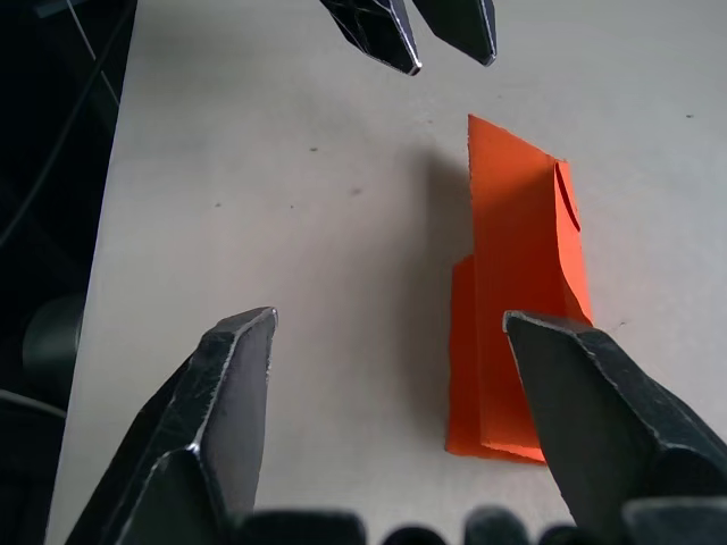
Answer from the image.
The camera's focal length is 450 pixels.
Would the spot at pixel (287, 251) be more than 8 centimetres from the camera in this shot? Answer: Yes.
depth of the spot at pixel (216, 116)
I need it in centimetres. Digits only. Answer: 23.8
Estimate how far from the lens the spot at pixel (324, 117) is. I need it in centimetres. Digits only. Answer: 23.9
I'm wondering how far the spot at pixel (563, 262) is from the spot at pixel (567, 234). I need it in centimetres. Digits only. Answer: 1.6
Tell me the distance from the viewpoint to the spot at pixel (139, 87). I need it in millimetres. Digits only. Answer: 251
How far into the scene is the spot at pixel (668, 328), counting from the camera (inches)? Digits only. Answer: 6.7
